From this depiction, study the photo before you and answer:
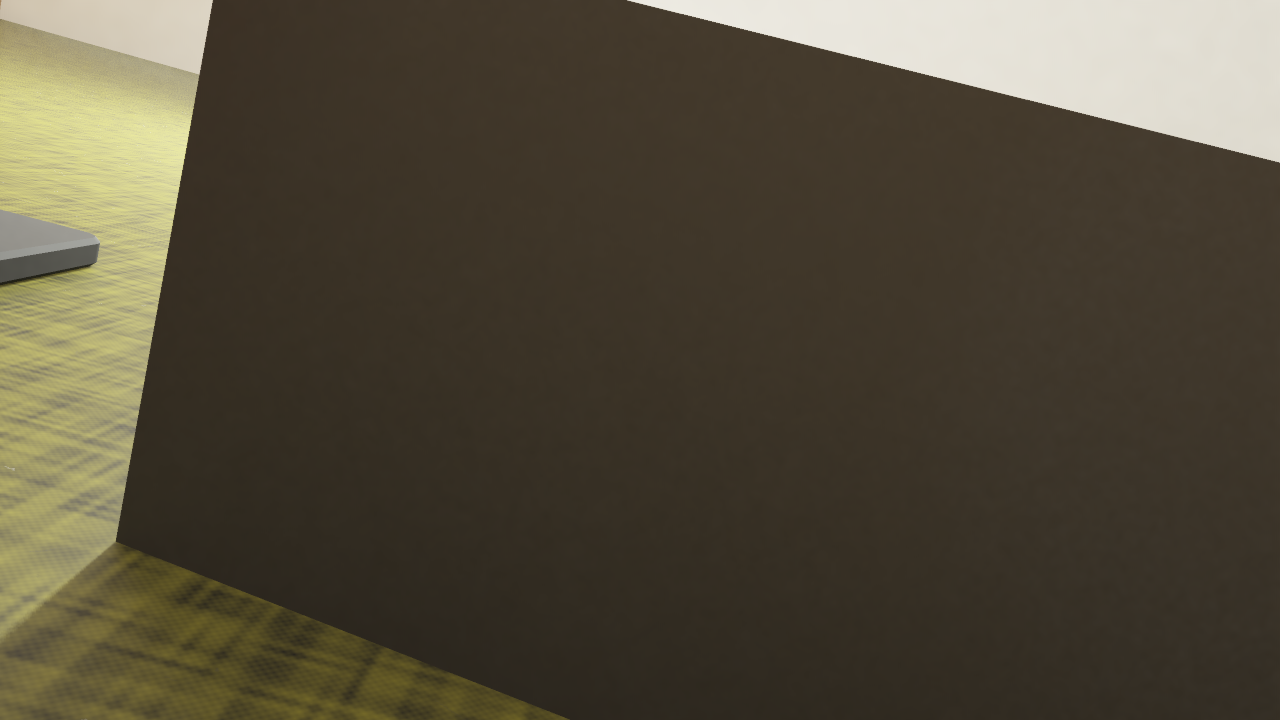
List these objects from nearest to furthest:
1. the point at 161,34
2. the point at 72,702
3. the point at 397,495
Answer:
1. the point at 72,702
2. the point at 397,495
3. the point at 161,34

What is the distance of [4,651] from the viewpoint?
0.146 meters

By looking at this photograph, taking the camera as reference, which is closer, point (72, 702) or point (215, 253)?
point (72, 702)

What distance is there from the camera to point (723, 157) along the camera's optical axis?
0.151m

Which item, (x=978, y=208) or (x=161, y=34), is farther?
(x=161, y=34)

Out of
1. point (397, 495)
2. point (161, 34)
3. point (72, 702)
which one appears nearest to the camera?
point (72, 702)

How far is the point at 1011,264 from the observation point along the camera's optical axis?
144mm

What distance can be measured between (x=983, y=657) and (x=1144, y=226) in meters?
0.070

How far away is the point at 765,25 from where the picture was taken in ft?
11.356

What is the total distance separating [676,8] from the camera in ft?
11.338

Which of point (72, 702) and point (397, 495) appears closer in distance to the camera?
point (72, 702)

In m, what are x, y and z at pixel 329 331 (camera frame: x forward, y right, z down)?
(0.170, -0.055, -0.005)

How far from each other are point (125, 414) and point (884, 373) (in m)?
0.198

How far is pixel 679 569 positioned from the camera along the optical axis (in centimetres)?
16.1

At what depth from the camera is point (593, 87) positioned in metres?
0.154

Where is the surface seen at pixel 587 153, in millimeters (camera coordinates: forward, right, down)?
(156, -9, -34)

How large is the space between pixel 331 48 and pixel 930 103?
0.099m

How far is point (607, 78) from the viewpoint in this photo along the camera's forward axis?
0.503ft

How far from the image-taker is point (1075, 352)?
0.143 meters

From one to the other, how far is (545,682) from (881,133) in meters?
0.109

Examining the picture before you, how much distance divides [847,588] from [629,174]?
7.6 cm

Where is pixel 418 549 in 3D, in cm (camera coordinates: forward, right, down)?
(17.2, -4.0, 3.4)
